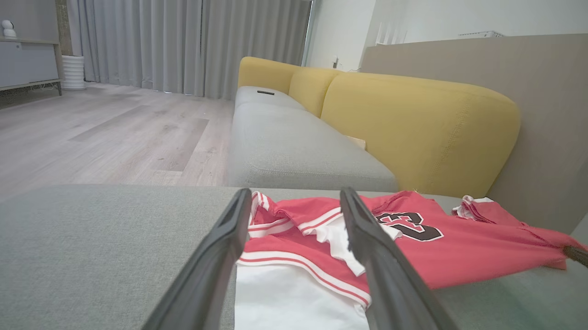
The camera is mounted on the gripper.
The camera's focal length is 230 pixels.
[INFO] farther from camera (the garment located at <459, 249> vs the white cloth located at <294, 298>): garment
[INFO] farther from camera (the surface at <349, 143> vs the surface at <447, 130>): surface at <349, 143>
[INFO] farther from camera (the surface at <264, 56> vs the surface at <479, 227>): surface at <264, 56>
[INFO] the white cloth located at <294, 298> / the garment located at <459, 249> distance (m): 0.217
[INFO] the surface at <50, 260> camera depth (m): 0.227
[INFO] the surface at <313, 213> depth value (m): 0.328
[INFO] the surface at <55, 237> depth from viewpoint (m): 0.258
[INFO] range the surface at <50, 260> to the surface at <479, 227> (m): 0.530
